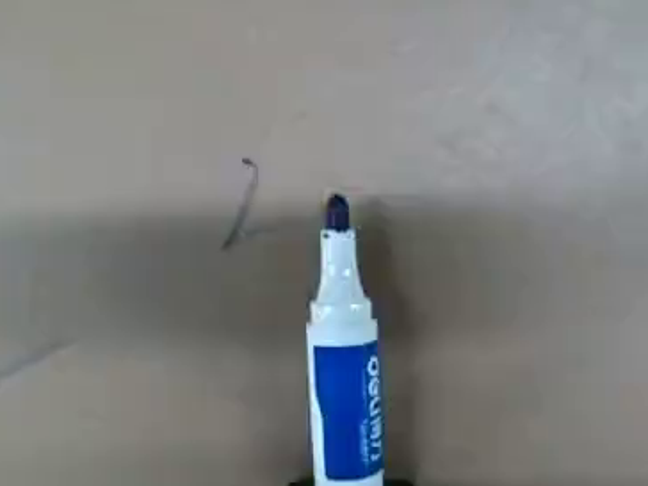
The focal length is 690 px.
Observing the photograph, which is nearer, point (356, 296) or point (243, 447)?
point (356, 296)

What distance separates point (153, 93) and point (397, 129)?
0.05m

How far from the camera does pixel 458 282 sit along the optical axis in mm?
146

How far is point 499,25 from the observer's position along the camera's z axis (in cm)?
14.1

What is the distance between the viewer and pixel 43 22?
0.16 meters

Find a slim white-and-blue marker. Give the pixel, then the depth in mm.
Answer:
[348,412], 135 mm

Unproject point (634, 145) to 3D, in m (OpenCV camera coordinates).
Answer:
(0.064, -0.020, 0.138)

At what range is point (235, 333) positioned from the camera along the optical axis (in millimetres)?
156

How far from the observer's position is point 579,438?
144mm

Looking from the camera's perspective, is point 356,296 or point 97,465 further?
point 97,465

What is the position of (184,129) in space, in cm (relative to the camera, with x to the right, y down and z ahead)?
(-3.0, -2.5, 15.4)

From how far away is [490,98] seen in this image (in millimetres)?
142

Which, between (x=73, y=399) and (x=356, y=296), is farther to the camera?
(x=73, y=399)

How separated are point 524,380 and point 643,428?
0.03m

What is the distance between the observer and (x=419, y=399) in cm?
15.0

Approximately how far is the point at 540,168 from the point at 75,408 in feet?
0.39

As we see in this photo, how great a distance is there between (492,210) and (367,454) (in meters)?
0.06

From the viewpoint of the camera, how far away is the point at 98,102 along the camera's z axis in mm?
157
